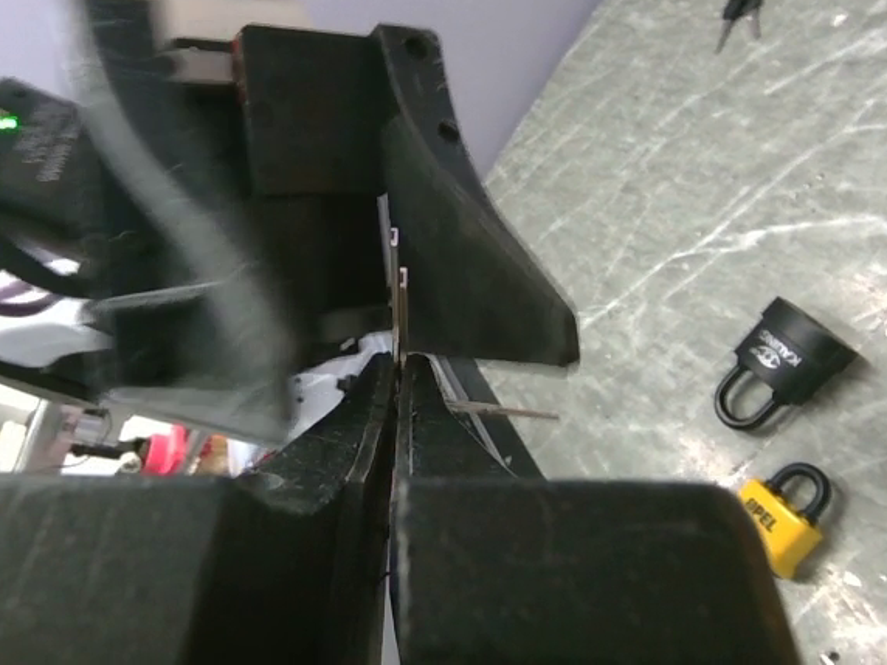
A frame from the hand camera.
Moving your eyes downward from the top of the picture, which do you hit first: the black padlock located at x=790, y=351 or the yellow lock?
The black padlock.
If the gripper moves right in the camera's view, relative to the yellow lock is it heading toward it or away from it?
Toward it.
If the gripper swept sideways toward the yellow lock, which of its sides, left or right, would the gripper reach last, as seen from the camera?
Right.
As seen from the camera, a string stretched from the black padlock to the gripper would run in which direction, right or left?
Left.
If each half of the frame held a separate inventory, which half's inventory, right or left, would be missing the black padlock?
Left.
